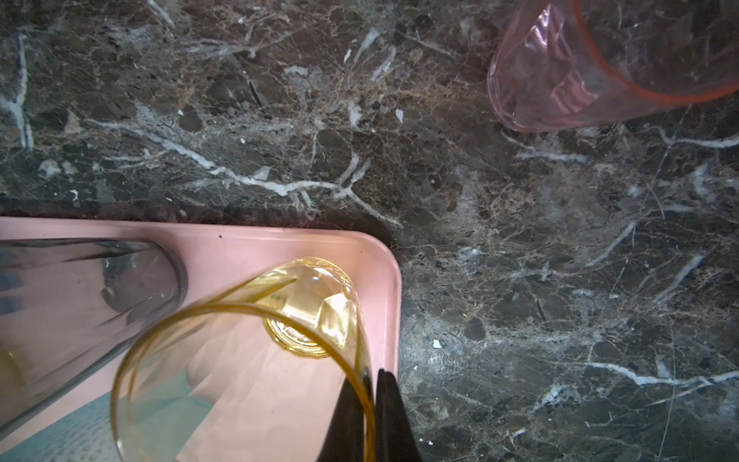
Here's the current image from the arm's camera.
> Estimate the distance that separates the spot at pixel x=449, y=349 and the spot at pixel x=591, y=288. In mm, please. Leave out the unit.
110
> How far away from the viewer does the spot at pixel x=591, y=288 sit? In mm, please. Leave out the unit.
189
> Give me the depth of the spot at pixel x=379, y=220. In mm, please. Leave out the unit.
187
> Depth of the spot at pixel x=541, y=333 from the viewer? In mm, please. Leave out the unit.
195
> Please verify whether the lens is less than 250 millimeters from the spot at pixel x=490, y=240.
Yes.
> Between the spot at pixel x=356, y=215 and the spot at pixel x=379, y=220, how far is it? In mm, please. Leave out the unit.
16
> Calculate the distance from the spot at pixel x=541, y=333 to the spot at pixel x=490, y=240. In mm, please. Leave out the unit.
78
